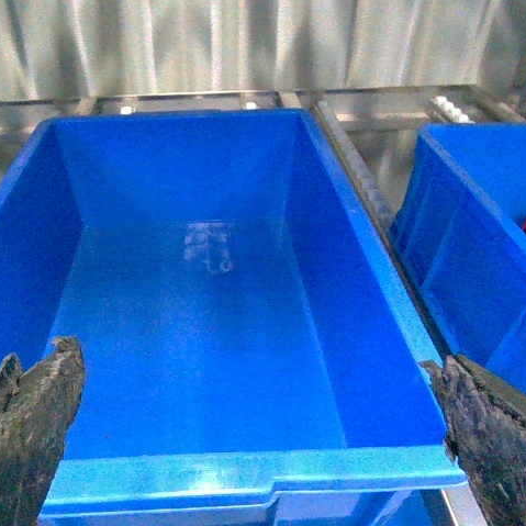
Hey, is the big blue box at 245,476 within 9 centimetres of your fingertips right now? (yes/no)
No
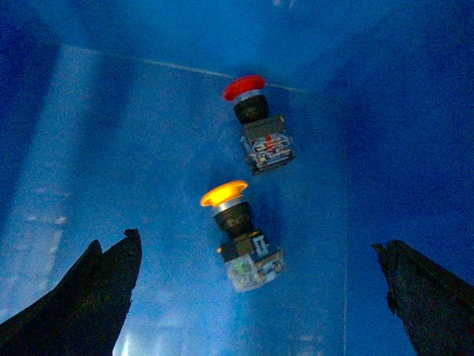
Hey, is the blue box at 89,133 within 9 centimetres of your fingertips right now? (yes/no)
No
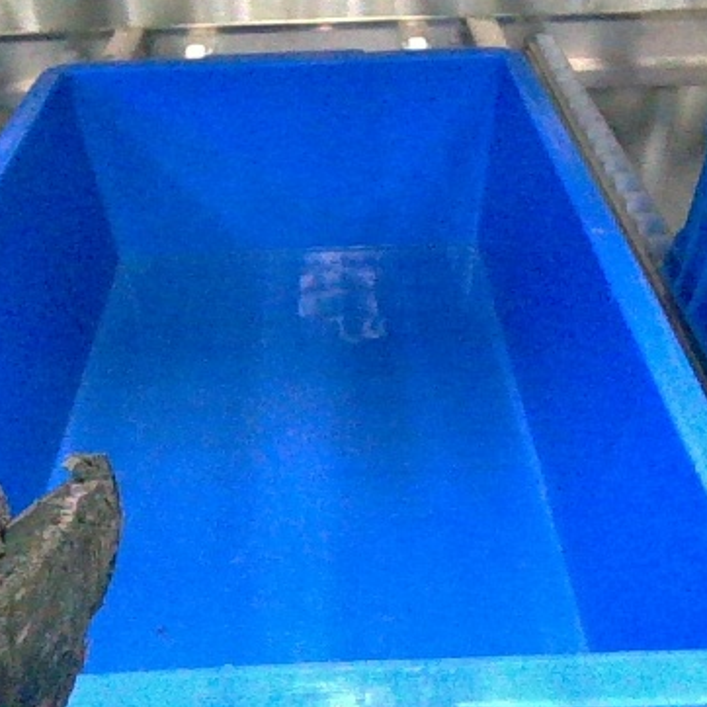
Hey, is the empty box at 385,700 within 20 centimetres of your fingertips right now? (yes/no)
Yes
